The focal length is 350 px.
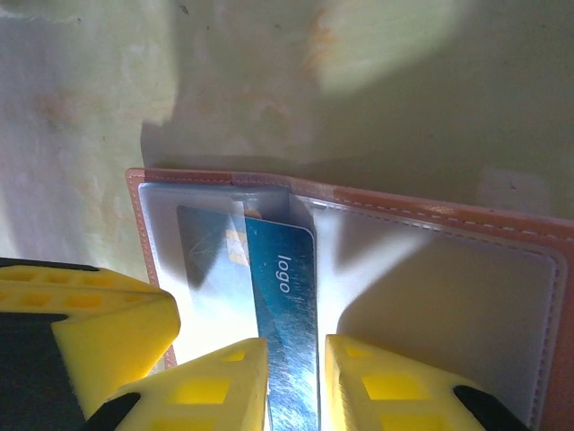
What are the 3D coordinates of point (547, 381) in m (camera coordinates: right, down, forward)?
(0.056, 0.036, 0.074)

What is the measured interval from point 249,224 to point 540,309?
0.07 metres

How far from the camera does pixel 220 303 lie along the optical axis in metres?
0.13

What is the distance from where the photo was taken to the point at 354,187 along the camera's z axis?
0.09 m

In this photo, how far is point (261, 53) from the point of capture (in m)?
0.10

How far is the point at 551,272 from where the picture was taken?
68 mm

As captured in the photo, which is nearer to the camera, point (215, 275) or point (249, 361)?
point (249, 361)

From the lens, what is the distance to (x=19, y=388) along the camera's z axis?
89mm

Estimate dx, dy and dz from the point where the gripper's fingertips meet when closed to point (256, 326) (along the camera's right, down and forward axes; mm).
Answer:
(-13, 0, 24)

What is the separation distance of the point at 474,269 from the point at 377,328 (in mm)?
31

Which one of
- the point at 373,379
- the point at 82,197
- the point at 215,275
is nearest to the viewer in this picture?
the point at 373,379

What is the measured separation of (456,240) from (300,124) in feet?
0.16

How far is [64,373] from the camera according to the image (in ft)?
0.30

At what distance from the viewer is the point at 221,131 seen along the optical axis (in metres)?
0.11

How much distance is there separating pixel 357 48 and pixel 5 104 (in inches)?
9.46

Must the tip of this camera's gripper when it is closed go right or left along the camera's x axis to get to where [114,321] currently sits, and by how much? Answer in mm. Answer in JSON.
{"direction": "left", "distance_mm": 53}

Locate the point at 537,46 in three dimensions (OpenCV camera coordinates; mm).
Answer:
(44, -30, 61)

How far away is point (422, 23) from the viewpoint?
0.232 ft

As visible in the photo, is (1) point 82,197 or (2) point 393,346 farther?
(1) point 82,197

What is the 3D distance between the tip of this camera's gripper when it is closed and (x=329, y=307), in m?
0.02

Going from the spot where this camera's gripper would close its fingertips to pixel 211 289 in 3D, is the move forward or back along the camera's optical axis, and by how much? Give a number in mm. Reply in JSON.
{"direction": "forward", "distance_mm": 33}

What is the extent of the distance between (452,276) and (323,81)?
5.6cm

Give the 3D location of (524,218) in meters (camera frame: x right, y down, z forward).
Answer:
(0.047, 0.001, 0.070)

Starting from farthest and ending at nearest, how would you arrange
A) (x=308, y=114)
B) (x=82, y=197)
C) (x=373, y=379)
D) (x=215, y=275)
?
(x=82, y=197)
(x=215, y=275)
(x=308, y=114)
(x=373, y=379)

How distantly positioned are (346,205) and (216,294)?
0.204ft

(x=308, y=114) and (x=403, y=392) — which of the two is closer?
(x=403, y=392)

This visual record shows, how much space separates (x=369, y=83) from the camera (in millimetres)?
81
